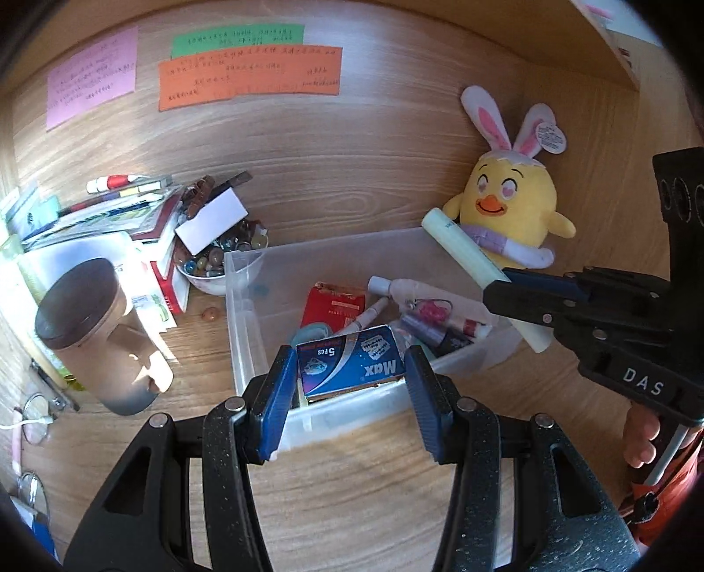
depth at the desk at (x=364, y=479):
16.0 centimeters
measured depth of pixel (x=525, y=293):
11.6 centimeters
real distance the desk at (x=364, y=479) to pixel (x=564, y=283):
18.3 centimeters
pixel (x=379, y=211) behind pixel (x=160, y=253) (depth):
18.3 centimeters
